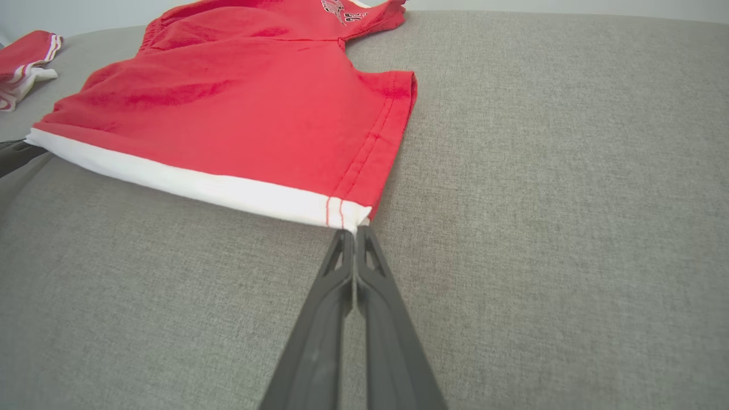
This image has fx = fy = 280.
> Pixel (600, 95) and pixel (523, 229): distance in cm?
12.6 centimeters.
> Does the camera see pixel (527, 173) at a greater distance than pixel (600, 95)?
No.
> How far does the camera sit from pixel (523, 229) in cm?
14.3 centimeters.
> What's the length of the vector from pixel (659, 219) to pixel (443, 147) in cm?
11.8 centimeters.
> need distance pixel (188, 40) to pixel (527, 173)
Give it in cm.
29.8 centimeters.
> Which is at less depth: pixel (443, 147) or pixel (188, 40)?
Pixel (443, 147).
